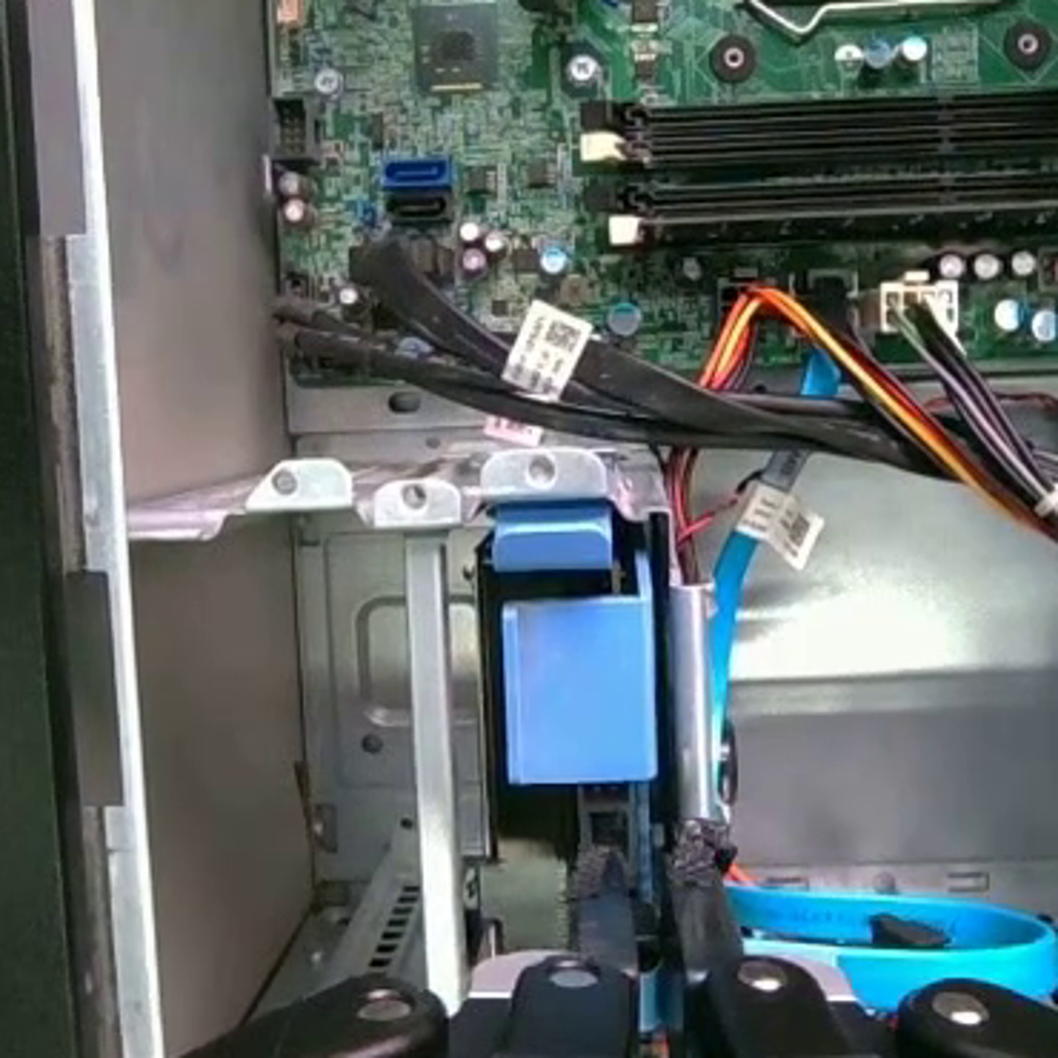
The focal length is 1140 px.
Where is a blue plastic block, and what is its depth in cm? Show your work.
Location: (573, 653)
Edge pixels: (576, 597), (581, 780)
Apparent size = √((581 − 576)² + (780 − 597)²) = 183 px
True size ≈ 2.6 cm
Distance = focal length × true size ÷ apparent size = 1140 × 2.6 ÷ 183 = 16.2 cm
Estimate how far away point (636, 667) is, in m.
0.16
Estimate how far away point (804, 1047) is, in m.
0.09
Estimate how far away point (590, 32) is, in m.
0.29
